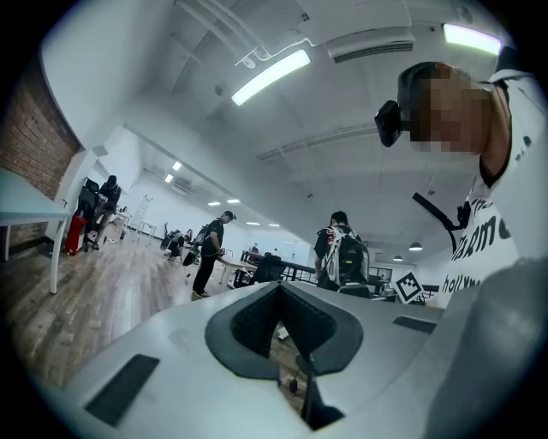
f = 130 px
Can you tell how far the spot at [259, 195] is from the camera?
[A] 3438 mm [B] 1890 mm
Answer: A
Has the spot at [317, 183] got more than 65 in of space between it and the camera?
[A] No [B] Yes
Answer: B
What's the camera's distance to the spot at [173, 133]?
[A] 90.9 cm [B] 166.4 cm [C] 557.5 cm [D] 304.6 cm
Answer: B
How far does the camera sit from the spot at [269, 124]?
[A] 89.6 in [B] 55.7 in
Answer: A
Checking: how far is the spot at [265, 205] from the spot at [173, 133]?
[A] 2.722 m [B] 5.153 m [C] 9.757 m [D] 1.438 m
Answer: A
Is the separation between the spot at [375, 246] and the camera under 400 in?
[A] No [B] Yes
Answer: B
